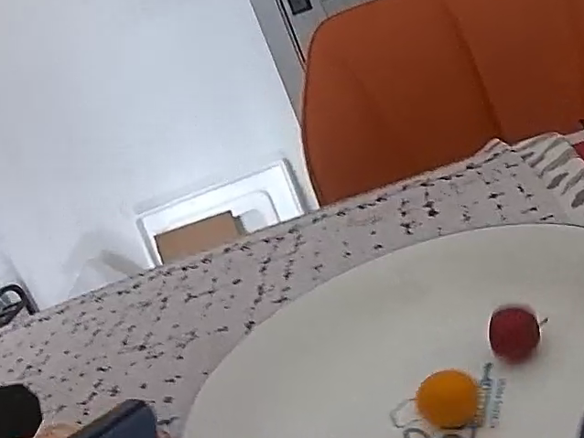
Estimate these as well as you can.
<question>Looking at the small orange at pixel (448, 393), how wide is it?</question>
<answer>Maybe 25 millimetres.</answer>
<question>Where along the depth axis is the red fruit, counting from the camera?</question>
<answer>Roughly 286 millimetres.</answer>
